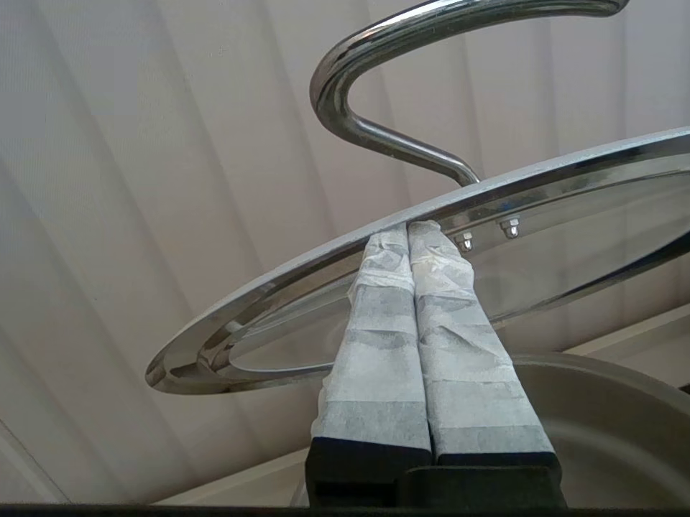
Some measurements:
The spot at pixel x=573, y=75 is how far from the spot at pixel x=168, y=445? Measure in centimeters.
Estimated: 54.2 cm.
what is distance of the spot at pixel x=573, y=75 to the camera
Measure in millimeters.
Roughly 412 mm from the viewpoint.
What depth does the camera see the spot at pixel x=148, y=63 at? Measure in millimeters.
Estimated at 354 mm.
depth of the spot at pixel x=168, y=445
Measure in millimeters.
Around 496 mm.
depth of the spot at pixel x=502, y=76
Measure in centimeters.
About 40.2 cm from the camera.
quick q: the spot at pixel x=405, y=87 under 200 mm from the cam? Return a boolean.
False
